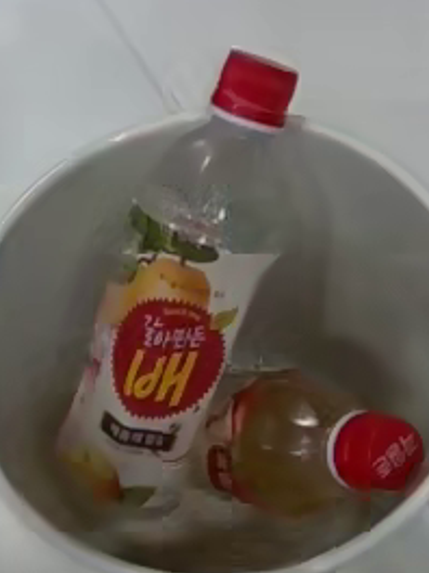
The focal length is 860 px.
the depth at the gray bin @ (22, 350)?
~40.4 centimeters.

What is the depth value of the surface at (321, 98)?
~69.2 centimeters.

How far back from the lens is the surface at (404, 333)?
~40.9 centimeters.

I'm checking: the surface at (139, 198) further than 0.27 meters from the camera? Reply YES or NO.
YES.

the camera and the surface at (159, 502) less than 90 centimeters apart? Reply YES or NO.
YES.

